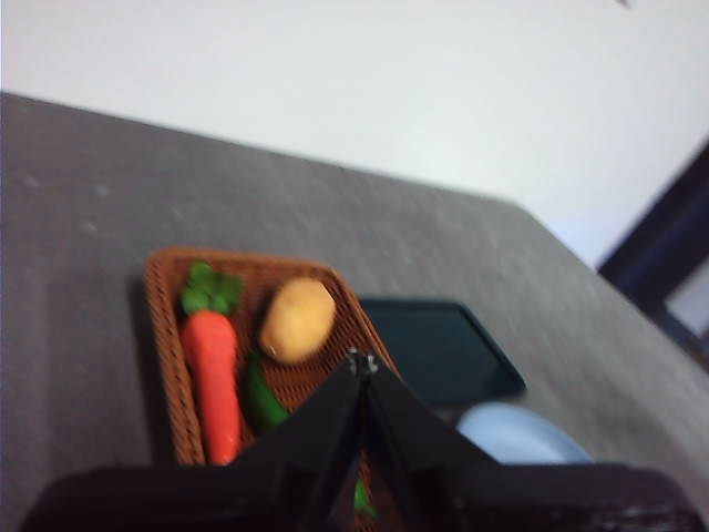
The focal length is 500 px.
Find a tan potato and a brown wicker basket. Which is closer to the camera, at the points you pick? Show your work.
Tan potato: at (297, 319), depth ≈ 43.1 cm
Brown wicker basket: at (162, 334), depth ≈ 36.3 cm
Compare the depths: 36.3 < 43.1
Answer: brown wicker basket
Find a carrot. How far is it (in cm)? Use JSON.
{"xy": [212, 376], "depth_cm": 37.8}
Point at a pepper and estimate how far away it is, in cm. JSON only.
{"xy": [261, 395], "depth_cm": 39.1}
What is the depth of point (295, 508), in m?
0.06
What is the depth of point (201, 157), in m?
0.71
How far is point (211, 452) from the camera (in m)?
0.34
